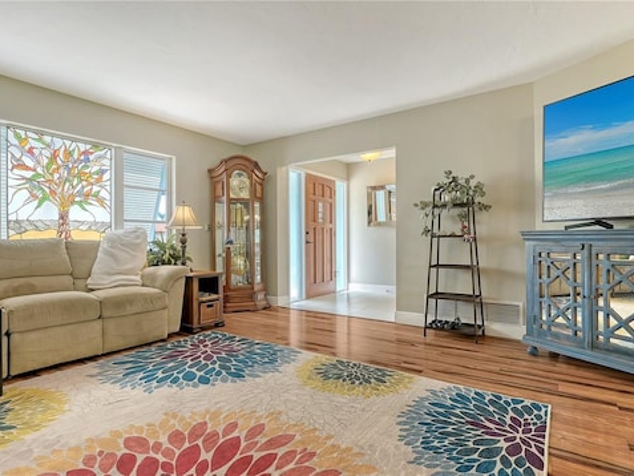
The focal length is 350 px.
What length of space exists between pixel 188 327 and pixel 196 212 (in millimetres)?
1715

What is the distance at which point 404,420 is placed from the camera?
1.81m

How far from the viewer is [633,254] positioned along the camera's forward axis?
86.0 inches

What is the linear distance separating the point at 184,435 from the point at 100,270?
2321 mm

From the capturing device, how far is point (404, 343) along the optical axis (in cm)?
318

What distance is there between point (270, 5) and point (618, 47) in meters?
2.59

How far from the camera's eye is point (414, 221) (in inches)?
152

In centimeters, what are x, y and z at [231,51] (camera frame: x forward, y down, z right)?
(271, -143, -64)

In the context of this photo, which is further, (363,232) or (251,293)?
(363,232)

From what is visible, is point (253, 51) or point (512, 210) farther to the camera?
point (512, 210)

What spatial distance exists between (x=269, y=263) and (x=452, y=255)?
8.70 ft

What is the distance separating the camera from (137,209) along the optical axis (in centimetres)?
431

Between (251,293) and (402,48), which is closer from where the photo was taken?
(402,48)

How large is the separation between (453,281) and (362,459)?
2.51 m

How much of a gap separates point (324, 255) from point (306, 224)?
0.73 metres

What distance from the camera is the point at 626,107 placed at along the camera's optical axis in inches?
93.4

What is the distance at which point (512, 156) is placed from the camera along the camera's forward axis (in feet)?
10.6

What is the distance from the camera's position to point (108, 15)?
2309 millimetres

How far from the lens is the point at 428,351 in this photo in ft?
9.64

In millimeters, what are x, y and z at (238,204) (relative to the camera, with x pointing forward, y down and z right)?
(4922, -471, -1078)

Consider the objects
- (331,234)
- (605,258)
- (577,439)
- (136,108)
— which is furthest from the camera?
(331,234)

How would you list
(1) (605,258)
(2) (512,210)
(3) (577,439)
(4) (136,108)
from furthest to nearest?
1. (4) (136,108)
2. (2) (512,210)
3. (1) (605,258)
4. (3) (577,439)

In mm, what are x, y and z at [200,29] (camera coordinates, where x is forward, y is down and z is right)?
(2448, -1434, -798)
